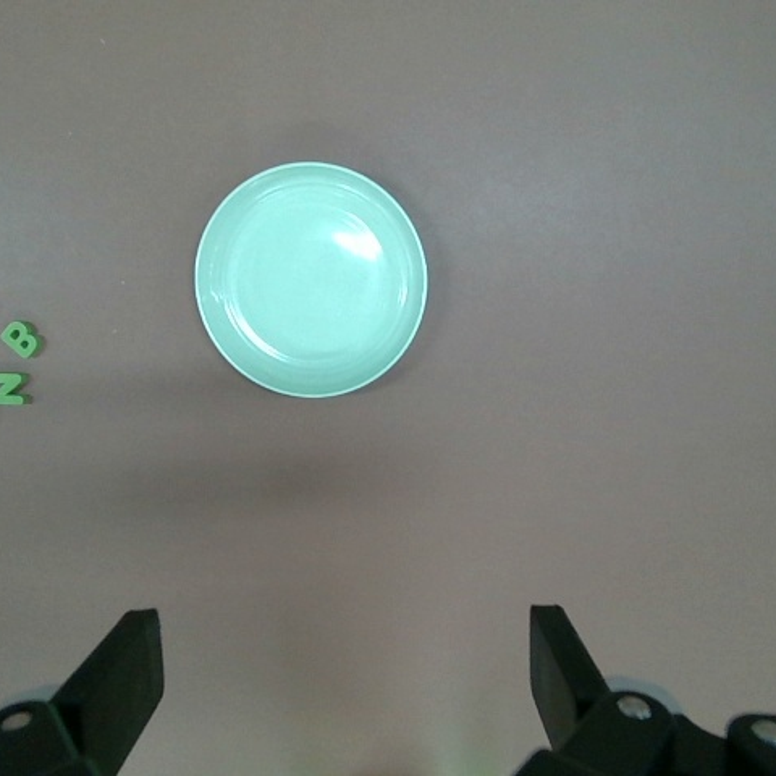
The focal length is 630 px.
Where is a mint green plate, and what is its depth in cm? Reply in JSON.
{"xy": [309, 254], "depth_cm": 54.9}
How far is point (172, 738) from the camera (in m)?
0.637
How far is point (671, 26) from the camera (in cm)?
51.7
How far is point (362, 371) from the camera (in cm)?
55.1
